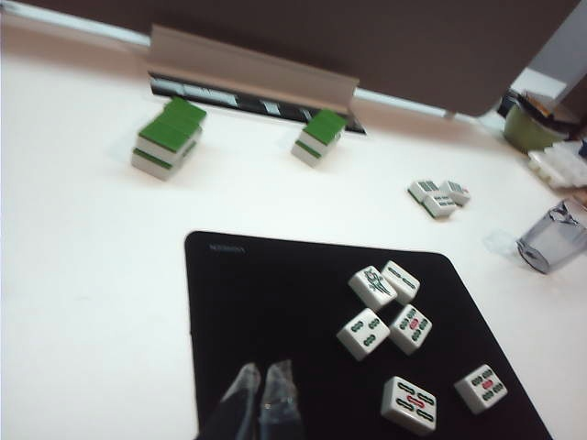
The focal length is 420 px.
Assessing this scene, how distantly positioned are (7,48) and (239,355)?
491 mm

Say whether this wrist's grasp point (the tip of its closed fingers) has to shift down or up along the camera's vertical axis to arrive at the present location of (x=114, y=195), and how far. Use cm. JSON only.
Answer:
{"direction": "up", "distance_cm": 6.4}

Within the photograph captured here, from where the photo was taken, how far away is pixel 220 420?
0.080 meters

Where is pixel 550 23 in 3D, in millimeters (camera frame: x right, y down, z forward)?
(497, -395, 831)

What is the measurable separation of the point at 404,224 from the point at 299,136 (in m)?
0.201

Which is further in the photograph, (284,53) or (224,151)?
(284,53)

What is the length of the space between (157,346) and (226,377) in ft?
0.198

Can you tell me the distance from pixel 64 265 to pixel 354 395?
0.273m

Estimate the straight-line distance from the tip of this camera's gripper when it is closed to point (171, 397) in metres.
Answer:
0.250

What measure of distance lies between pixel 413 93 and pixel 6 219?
754mm

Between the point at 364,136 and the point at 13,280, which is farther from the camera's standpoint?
the point at 364,136

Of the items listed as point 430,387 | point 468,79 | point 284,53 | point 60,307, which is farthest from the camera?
point 468,79

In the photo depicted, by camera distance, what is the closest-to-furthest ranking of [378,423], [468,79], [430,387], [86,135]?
[378,423] < [430,387] < [86,135] < [468,79]

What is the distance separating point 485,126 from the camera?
1113 millimetres

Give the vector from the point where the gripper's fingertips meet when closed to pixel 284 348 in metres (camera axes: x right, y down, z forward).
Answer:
(-0.006, 0.077, 0.281)

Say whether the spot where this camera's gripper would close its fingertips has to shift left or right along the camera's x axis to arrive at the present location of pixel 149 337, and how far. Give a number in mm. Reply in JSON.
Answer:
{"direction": "left", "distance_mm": 112}

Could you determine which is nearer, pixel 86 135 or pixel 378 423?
pixel 378 423

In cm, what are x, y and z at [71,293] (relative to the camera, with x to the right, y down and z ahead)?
(-18.4, 5.8, 33.5)

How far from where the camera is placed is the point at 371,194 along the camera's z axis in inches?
24.83

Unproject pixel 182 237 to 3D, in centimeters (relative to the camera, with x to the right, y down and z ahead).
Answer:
(-12.1, 1.7, 42.2)

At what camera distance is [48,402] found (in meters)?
0.276

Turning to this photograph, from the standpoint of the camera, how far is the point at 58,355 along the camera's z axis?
299 mm

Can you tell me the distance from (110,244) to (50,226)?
0.167ft

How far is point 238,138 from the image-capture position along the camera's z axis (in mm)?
591

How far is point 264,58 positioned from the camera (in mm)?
680

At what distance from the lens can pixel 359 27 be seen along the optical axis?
0.715m

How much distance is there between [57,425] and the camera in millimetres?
269
